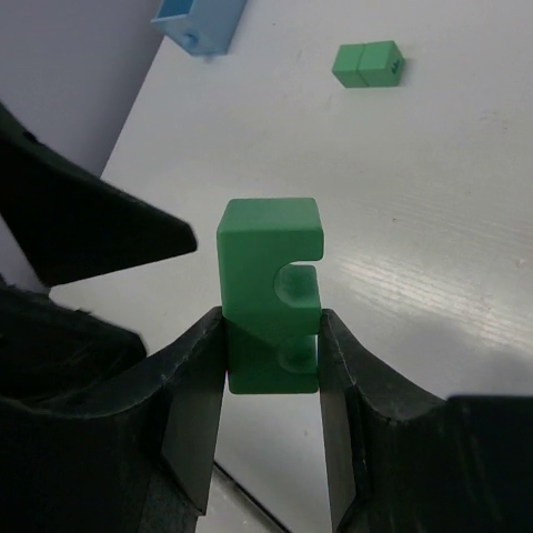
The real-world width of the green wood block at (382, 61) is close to 42 millimeters.
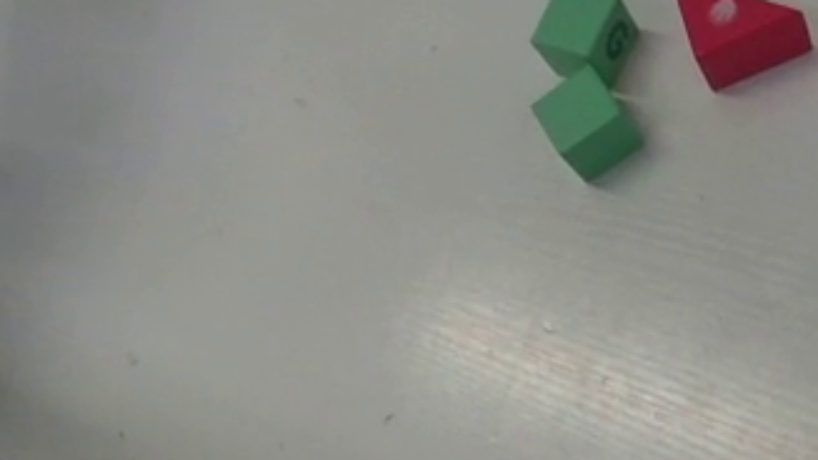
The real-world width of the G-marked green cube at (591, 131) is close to 29 millimeters.
